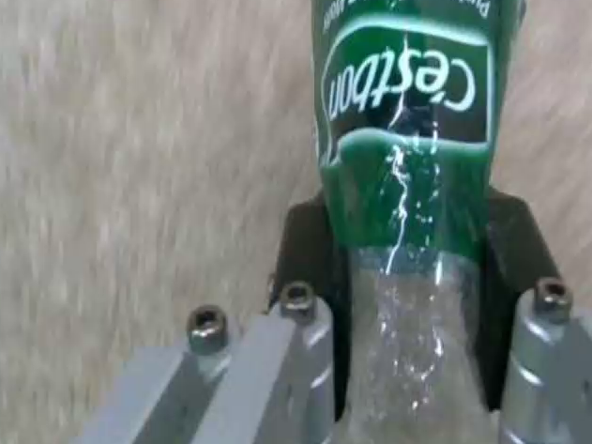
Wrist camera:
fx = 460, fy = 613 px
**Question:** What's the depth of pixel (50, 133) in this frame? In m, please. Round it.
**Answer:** 0.17 meters

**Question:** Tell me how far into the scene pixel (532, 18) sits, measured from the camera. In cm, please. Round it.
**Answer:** 17 centimeters

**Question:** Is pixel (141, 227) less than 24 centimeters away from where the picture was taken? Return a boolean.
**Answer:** True

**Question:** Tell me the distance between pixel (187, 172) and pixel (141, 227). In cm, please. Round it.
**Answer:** 2 centimeters

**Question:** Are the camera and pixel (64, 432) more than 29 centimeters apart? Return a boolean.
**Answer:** False

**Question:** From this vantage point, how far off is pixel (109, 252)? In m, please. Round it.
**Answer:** 0.16 meters

